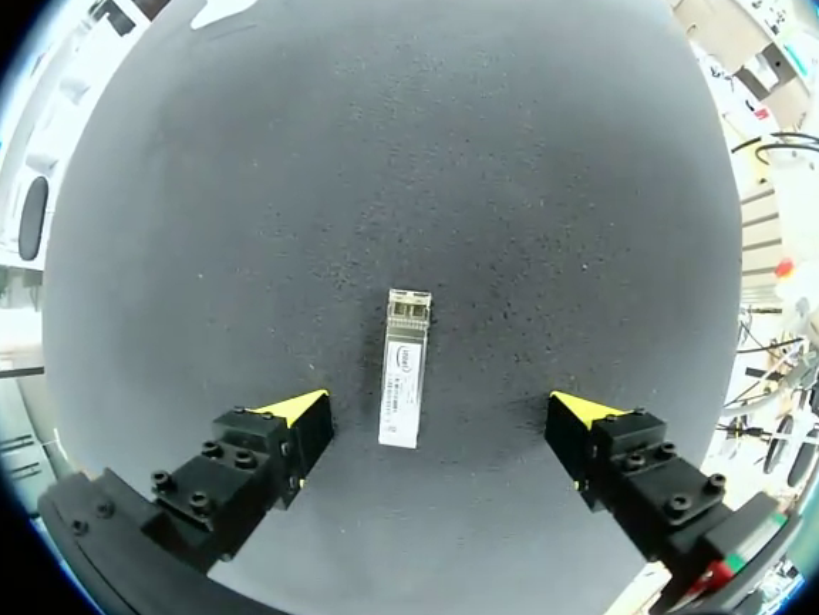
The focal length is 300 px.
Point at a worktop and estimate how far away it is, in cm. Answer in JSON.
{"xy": [395, 110], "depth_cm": 10.9}
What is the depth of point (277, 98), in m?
0.110
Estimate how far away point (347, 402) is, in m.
0.099
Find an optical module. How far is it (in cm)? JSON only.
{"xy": [405, 387], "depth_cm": 9.5}
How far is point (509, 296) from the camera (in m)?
0.103
